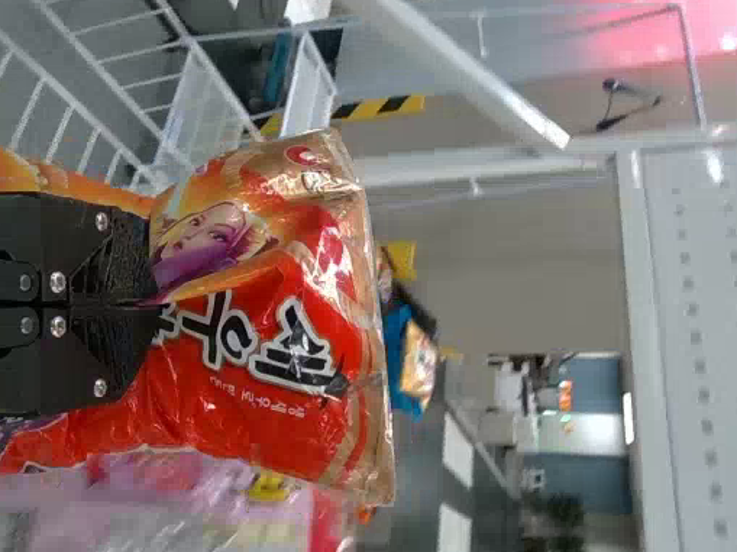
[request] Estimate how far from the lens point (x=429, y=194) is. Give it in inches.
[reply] Looks like 69.2 inches.
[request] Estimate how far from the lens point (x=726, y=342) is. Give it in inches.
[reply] Looks like 11.9 inches.
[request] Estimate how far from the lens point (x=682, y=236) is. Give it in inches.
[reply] Looks like 13.3 inches.
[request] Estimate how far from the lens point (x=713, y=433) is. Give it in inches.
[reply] Looks like 11.2 inches.
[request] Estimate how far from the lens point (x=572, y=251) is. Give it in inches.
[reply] Looks like 65.1 inches.
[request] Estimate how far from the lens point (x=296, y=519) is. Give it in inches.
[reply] Looks like 11.5 inches.
